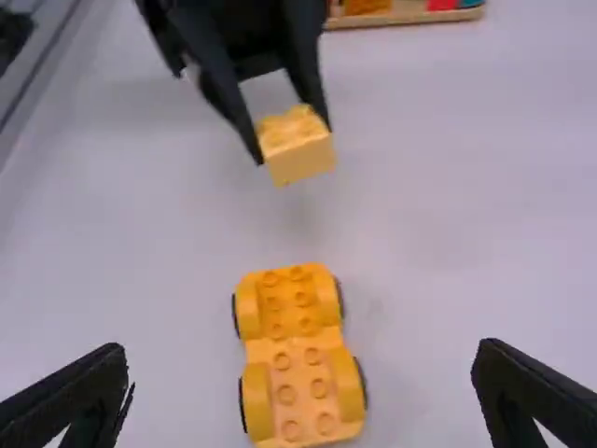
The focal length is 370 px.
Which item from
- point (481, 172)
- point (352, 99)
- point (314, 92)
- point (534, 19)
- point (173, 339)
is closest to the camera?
point (314, 92)

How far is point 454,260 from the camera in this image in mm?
240

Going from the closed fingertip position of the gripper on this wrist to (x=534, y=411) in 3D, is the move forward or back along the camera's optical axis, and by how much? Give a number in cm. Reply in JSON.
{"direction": "back", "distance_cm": 2.4}

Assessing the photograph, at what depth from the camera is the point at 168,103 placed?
35.8cm

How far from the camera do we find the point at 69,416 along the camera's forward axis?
72 mm

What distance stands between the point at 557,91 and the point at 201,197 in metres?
0.35

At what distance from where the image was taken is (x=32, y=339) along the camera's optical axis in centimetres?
22.0

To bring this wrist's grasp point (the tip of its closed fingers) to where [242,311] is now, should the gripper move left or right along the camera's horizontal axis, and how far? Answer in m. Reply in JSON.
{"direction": "left", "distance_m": 0.031}

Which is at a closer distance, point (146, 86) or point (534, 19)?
point (146, 86)

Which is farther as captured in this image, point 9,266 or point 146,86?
point 146,86

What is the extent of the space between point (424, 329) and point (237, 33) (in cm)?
20.3

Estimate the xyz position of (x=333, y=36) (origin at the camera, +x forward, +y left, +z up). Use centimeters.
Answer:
(42.4, -3.9, 22.3)

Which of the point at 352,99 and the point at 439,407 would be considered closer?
the point at 439,407

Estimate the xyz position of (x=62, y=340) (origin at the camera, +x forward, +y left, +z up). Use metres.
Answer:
(0.219, 0.143, -0.068)

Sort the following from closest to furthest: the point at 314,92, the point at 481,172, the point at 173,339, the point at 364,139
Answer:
the point at 314,92
the point at 173,339
the point at 481,172
the point at 364,139

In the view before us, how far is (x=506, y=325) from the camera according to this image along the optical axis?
8.41 inches

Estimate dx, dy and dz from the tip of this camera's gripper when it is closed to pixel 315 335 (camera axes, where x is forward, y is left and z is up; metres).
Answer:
(0.097, -0.008, -0.021)

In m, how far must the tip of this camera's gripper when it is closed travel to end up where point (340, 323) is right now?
0.10

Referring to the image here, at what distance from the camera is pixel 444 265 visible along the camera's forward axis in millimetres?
239

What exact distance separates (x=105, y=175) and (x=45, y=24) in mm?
269

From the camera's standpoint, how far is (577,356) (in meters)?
0.20

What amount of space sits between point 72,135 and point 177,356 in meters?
0.24

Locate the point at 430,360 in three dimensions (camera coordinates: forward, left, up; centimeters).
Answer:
(20.3, -7.3, -7.4)

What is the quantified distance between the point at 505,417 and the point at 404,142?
0.854ft

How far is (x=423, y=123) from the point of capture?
1.067 feet

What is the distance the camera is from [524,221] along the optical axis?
0.845 feet

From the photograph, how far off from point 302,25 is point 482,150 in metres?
0.20
